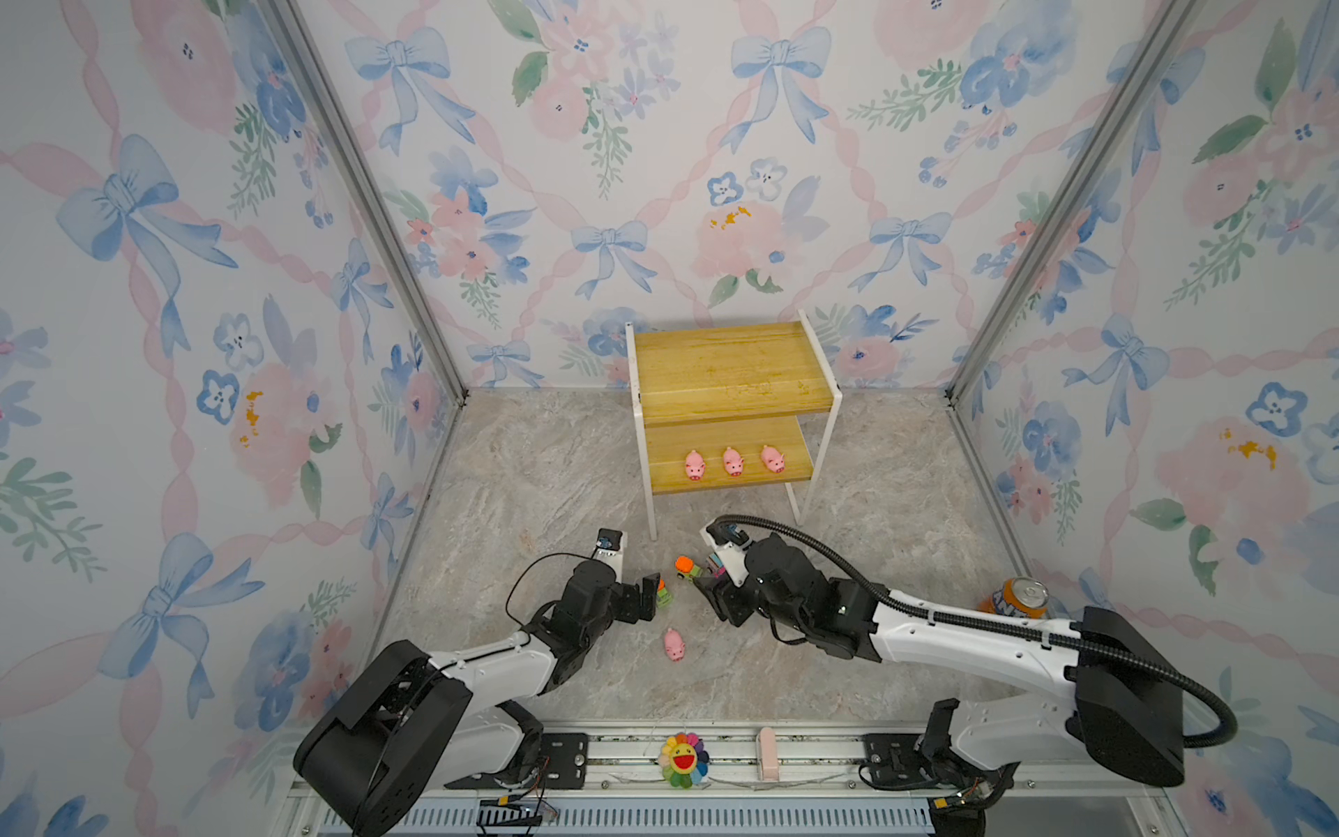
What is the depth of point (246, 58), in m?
0.659
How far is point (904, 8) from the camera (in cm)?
71.9
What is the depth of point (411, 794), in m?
0.438
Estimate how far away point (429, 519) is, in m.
1.037
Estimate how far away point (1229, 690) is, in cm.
64.3
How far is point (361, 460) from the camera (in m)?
0.895
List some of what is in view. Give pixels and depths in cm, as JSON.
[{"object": "wooden two-tier shelf white frame", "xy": [710, 392], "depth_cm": 76.8}, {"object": "pink rectangular block", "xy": [768, 736], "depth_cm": 75.3}, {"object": "rainbow smiling flower toy", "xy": [684, 759], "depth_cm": 75.6}, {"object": "aluminium base rail", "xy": [514, 783], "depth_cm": 67.5}]
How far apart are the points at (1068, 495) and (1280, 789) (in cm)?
44.3
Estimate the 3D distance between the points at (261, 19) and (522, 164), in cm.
35.5
